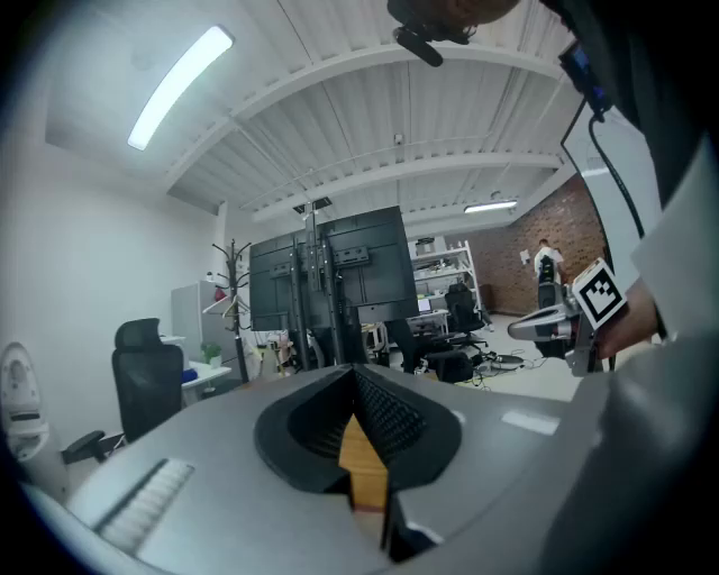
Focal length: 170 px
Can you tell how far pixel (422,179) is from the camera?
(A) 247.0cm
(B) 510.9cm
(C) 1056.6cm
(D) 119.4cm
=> A
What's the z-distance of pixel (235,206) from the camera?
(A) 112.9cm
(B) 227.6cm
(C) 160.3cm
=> B
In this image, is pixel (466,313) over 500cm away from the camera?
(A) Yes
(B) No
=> B
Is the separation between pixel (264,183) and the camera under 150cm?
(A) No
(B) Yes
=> A
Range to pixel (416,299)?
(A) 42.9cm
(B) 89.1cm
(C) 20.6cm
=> B
